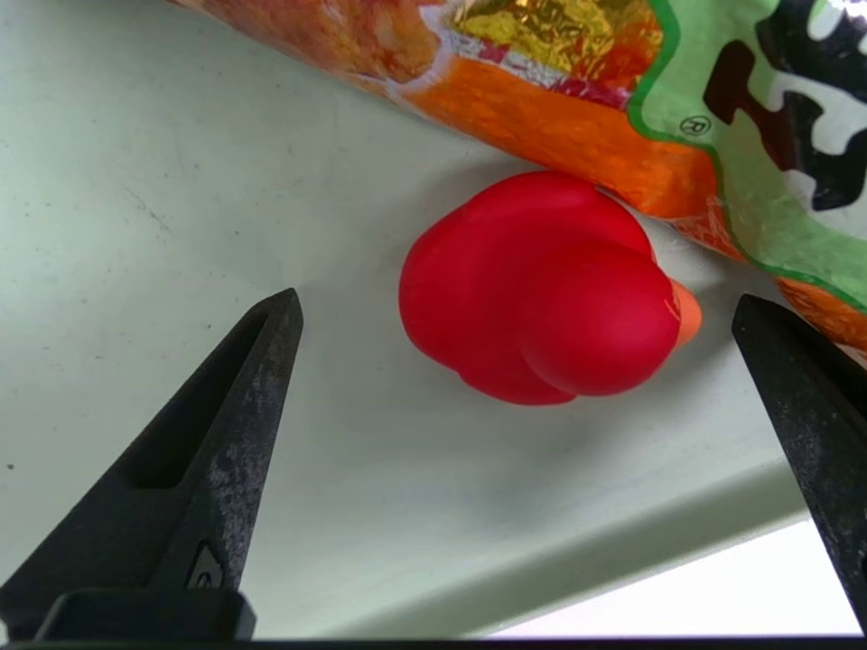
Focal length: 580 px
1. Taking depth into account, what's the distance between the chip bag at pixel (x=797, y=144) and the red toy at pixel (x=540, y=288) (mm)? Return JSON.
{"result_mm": 41}
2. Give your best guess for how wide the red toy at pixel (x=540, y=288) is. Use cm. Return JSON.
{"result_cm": 4.4}
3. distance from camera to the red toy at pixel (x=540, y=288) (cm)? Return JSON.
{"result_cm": 9.6}
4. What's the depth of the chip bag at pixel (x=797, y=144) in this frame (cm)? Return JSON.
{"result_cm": 7.0}
